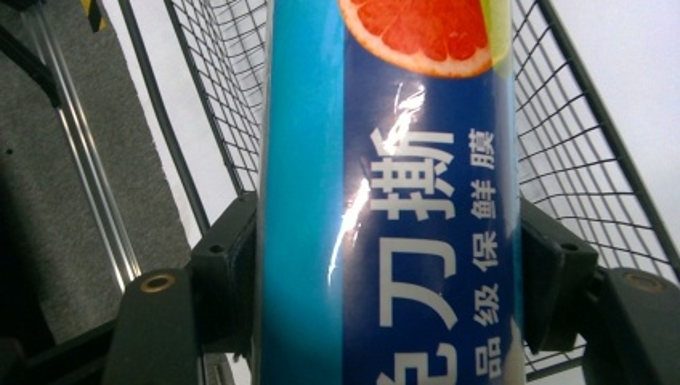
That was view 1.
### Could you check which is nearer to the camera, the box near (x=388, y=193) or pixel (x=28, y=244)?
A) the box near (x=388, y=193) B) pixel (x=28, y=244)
A) the box near (x=388, y=193)

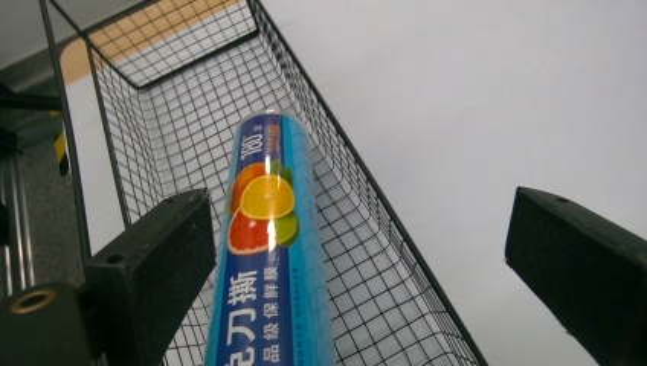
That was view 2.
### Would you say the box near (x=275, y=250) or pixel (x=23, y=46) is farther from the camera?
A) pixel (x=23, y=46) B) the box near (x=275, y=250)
A) pixel (x=23, y=46)

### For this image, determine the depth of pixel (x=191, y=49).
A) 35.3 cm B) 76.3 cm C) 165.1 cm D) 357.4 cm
A) 35.3 cm

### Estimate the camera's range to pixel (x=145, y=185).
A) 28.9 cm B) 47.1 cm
A) 28.9 cm

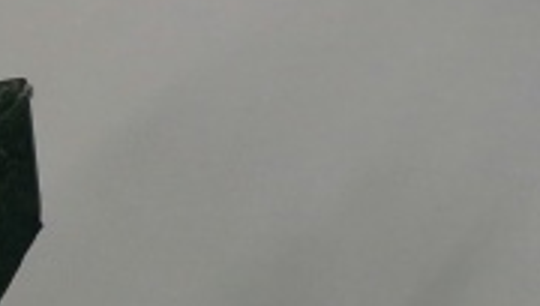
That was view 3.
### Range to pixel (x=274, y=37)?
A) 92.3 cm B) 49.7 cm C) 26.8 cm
C) 26.8 cm

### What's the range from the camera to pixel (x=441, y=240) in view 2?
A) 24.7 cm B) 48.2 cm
A) 24.7 cm

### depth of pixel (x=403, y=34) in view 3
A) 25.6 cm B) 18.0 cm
A) 25.6 cm

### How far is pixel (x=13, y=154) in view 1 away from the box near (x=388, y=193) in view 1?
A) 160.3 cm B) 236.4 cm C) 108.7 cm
A) 160.3 cm

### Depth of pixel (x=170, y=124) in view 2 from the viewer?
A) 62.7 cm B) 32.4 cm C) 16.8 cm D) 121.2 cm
B) 32.4 cm

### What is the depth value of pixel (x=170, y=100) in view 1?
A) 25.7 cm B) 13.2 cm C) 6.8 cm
A) 25.7 cm

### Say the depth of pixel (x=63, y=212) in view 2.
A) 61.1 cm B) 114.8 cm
B) 114.8 cm

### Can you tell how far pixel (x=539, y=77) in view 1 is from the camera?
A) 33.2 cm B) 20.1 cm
B) 20.1 cm

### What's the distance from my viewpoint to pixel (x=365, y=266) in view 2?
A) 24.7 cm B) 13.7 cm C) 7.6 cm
A) 24.7 cm

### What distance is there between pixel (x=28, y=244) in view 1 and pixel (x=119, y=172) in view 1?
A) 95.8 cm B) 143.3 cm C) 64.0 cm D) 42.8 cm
D) 42.8 cm

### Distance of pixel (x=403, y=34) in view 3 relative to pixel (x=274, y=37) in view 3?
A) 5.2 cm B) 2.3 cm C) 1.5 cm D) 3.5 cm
A) 5.2 cm

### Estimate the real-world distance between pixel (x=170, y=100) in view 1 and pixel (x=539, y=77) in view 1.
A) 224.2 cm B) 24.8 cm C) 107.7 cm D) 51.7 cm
B) 24.8 cm

